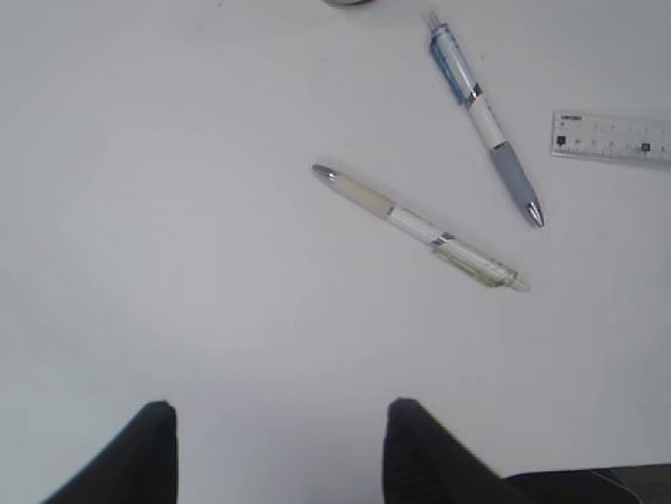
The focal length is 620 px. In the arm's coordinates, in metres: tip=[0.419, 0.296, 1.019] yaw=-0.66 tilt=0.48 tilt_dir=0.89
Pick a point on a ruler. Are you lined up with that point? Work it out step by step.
Ruler: at (583, 135)
Spot straight below the gripper: (269, 380)
Error right in the picture: about 0.193 m
Error up in the picture: about 0.152 m
Picture right, in the arm's axes = (cos(yaw), sin(yaw)) = (cos(-0.66), sin(-0.66)) = (0.790, -0.613)
Picture up, in the arm's axes = (-sin(yaw), cos(yaw)) = (0.613, 0.790)
Move = error right * picture right + error up * picture up = 0.193 * (0.790, -0.613) + 0.152 * (0.613, 0.790) = (0.246, 0.002) m
Goal = tip + move = (0.419, 0.296) + (0.246, 0.002) = (0.665, 0.298) m
Length of the move = sqrt(0.246^2 + 0.002^2) = 0.246 m
Lined up (within 0.02 m)? 0.246 >= 0.02, so no
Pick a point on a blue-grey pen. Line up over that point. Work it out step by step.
Blue-grey pen: at (446, 51)
Spot straight below the gripper: (269, 380)
Error right in the picture: about 0.107 m
Error up in the picture: about 0.202 m
Picture right, in the arm's axes = (cos(yaw), sin(yaw)) = (cos(-0.66), sin(-0.66)) = (0.790, -0.613)
Picture up, in the arm's axes = (-sin(yaw), cos(yaw)) = (0.613, 0.790)
Move = error right * picture right + error up * picture up = 0.107 * (0.790, -0.613) + 0.202 * (0.613, 0.790) = (0.208, 0.094) m
Goal = tip + move = (0.419, 0.296) + (0.208, 0.094) = (0.627, 0.390) m
Length of the move = sqrt(0.208^2 + 0.094^2) = 0.228 m
Lined up before moving (within 0.02 m)? 0.228 >= 0.02, so no
